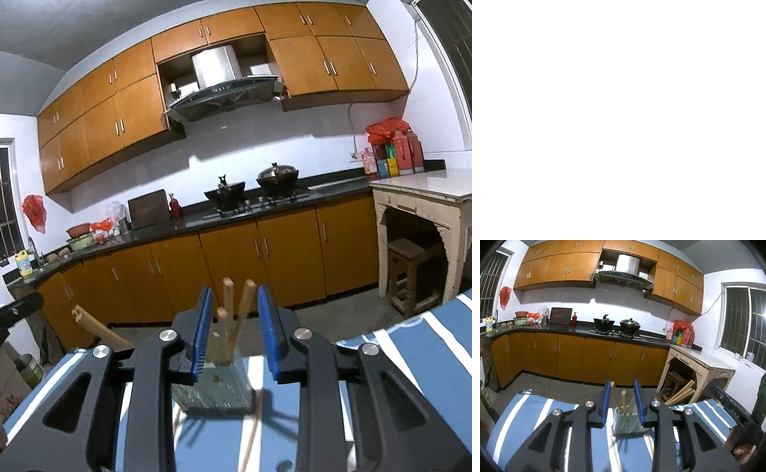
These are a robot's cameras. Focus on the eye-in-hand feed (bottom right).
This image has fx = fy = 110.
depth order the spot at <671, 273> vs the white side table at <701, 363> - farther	The spot at <671, 273>
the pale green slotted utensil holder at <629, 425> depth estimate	11.2 in
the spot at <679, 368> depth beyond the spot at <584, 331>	12.6 in
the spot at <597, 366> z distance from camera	57.8 in
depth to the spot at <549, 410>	12.9 in
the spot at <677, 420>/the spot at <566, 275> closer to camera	The spot at <677, 420>
